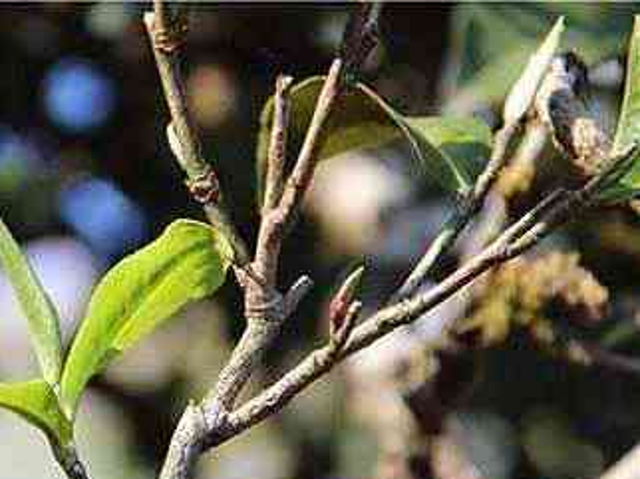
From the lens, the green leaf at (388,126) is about 456 mm away.
